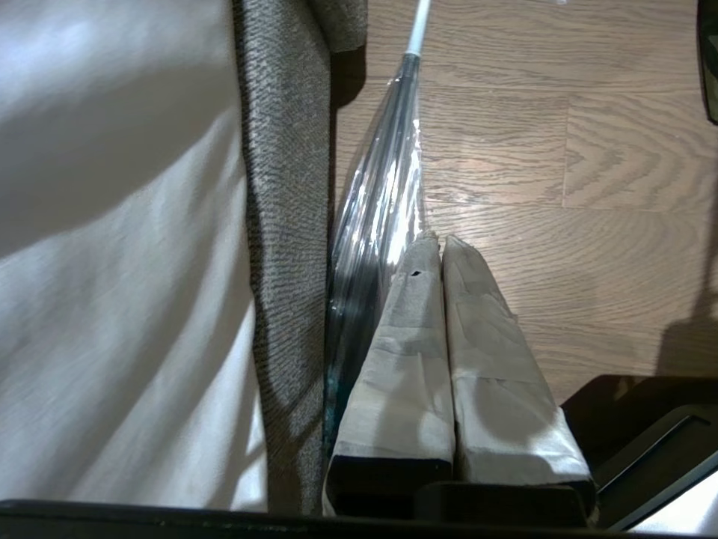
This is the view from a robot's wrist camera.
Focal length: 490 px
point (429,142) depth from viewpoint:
21.9 in.
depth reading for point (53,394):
4.5 in.
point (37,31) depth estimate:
4.3 in.
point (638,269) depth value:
21.2 in.
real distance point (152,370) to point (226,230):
2.9 in.
